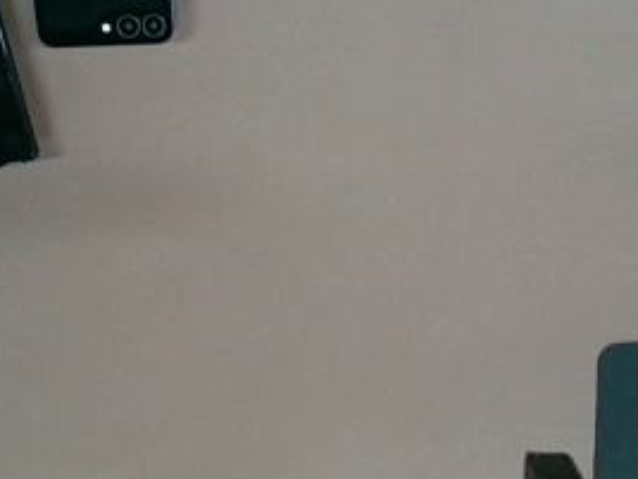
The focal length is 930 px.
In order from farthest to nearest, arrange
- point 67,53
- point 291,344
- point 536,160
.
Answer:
point 291,344 > point 536,160 > point 67,53

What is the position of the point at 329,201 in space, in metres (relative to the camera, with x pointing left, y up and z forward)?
(-0.006, 0.023, 0.526)

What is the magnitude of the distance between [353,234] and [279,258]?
45 millimetres

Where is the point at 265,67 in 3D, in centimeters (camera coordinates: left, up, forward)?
(2.9, 9.3, 49.4)

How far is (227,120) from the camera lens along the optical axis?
504 millimetres

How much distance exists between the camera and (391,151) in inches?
20.30

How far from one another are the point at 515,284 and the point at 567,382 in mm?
76

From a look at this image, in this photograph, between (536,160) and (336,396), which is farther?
(336,396)

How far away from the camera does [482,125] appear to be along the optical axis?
512mm

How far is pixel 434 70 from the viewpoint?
49.8cm

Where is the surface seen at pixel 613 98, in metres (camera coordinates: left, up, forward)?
(-0.164, 0.079, 0.510)

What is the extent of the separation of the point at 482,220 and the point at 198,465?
0.232m

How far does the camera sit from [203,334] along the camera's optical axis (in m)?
0.555

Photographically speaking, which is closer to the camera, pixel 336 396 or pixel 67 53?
pixel 67 53

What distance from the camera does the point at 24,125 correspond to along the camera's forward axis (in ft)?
1.621

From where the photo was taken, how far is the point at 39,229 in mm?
524

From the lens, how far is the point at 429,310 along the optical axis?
55.6 centimetres

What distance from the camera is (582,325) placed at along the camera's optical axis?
1.854 ft

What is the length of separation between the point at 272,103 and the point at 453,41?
10.4cm

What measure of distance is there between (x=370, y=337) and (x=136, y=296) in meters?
0.139

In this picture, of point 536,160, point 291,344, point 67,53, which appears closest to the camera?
point 67,53

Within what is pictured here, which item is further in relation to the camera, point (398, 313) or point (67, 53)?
point (398, 313)

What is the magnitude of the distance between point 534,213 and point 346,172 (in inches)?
4.41
